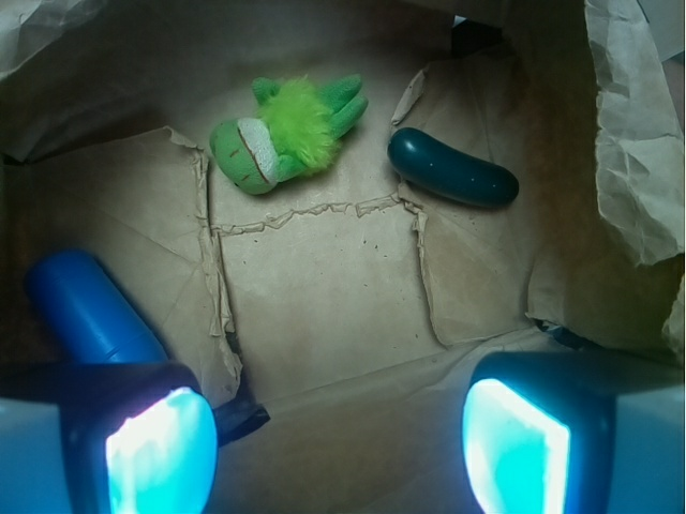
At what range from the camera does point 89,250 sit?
0.178 metres

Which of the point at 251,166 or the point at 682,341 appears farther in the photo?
the point at 251,166

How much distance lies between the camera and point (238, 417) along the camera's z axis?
175mm

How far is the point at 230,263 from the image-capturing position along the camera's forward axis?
0.599 feet

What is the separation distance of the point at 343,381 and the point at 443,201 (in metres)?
0.109

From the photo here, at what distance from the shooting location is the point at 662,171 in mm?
89

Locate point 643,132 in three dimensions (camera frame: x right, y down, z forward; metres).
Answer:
(0.087, -0.036, 0.088)

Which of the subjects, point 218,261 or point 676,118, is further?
point 218,261

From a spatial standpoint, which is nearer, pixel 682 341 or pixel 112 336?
pixel 682 341

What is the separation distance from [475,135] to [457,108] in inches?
0.66

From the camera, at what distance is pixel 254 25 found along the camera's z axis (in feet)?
0.534

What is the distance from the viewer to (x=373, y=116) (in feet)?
0.606

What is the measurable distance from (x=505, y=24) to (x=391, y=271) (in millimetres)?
119

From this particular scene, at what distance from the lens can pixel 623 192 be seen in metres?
0.095

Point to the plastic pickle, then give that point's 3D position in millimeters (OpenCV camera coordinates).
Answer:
(451,167), at (59, -45, 164)

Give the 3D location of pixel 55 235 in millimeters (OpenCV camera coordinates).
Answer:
(-142, -14, 176)

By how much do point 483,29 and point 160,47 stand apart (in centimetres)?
15.4

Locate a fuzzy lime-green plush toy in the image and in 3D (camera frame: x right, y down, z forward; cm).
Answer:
(284, 134), at (-1.8, -5.6, 15.5)

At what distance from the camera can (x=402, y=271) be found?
18.9 centimetres
